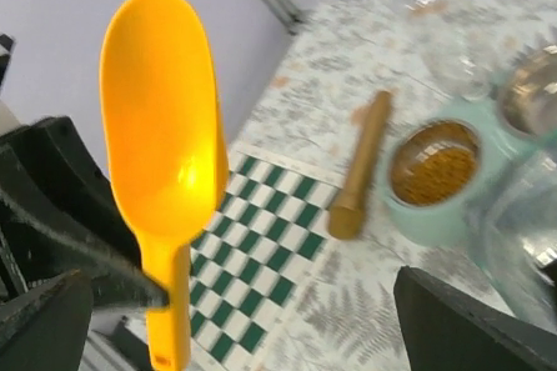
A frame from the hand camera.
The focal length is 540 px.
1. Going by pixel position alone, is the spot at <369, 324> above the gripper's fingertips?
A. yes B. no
B
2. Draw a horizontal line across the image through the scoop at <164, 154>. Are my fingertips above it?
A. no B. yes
A
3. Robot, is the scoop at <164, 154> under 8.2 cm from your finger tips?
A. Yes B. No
B
